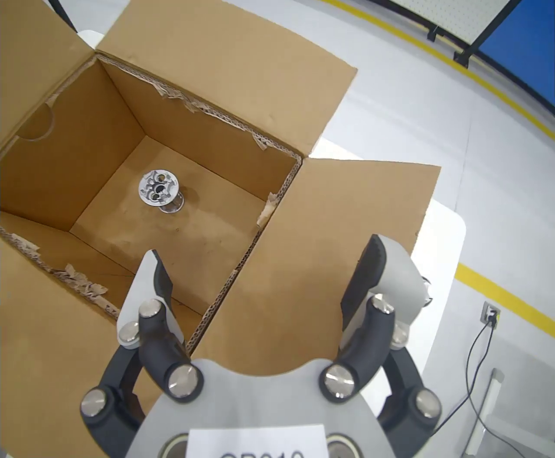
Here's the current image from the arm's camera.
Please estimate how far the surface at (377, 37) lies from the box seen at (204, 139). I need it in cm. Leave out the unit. 205
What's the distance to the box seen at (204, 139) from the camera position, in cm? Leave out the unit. 30
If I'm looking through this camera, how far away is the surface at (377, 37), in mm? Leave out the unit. 1490
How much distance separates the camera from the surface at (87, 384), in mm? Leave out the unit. 159
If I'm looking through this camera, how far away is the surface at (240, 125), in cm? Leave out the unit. 23
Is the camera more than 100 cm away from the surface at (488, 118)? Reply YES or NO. YES
